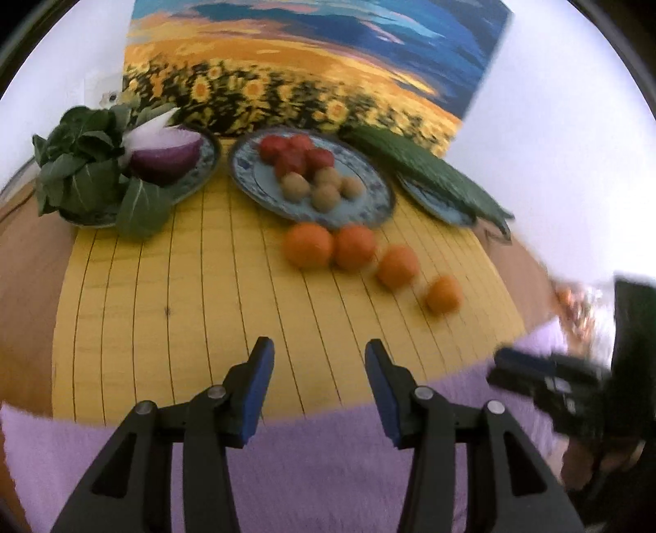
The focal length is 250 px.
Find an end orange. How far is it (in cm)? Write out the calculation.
Position in the image: (308, 245)
Opposite edges: (283, 245), (333, 245)
Apparent span = 333 − 283 = 50 px
Physical span ≈ 3.5 cm
Depth = focal length × physical span / apparent span = 250 × 3.5 / 50 = 17.5 cm
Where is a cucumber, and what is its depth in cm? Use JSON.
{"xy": [408, 160], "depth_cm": 26.9}
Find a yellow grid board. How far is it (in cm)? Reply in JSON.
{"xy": [156, 319], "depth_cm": 13.0}
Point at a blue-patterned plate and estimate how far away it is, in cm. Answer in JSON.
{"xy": [253, 176], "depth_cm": 21.7}
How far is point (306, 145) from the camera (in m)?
0.234
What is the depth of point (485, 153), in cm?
34.1
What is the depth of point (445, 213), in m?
0.303
